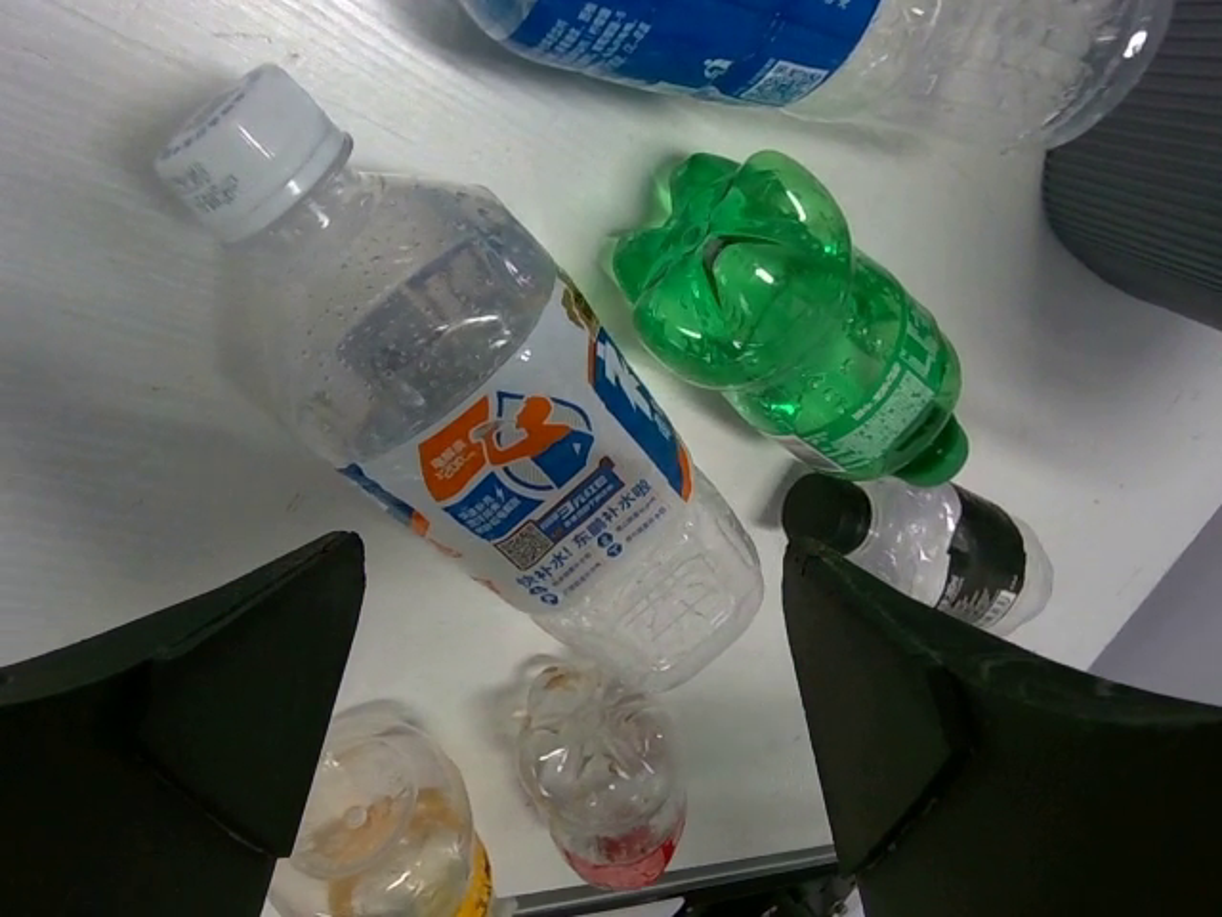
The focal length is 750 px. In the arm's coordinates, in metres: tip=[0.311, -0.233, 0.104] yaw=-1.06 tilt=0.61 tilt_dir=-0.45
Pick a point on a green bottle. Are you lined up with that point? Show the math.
Green bottle: at (753, 295)
Where the gripper would land if it went straight down: (521, 494)
Offset right in the picture ≈ 0.069 m
Offset up in the picture ≈ 0.031 m
Picture right, in the arm's axes = (cos(yaw), sin(yaw)) = (cos(-1.06), sin(-1.06)) = (0.489, -0.872)
Picture up, in the arm's axes = (-sin(yaw), cos(yaw)) = (0.872, 0.489)
Move = offset right × picture right + offset up × picture up = 0.069 × (0.489, -0.872) + 0.031 × (0.872, 0.489) = (0.061, -0.045) m
Goal = tip + move = (0.311, -0.233) + (0.061, -0.045) = (0.372, -0.278) m
Distance to move = √(0.061² + (-0.045)²) = 0.076 m
Lined up (within 0.02 m)? 0.076 ≥ 0.02, so no
